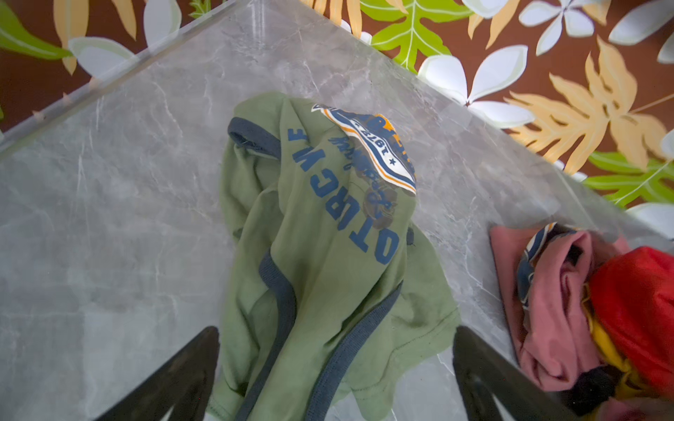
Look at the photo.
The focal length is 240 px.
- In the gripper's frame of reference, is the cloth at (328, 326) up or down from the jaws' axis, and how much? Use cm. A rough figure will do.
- Move 7 centimeters down.
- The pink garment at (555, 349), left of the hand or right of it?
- Confirmed: right.
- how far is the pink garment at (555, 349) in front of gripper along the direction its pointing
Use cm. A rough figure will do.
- About 9 centimeters, forward only.
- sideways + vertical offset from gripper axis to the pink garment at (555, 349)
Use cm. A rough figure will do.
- Shift 22 centimeters right and 13 centimeters down.
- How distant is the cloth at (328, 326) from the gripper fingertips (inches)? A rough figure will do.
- It's 4 inches.
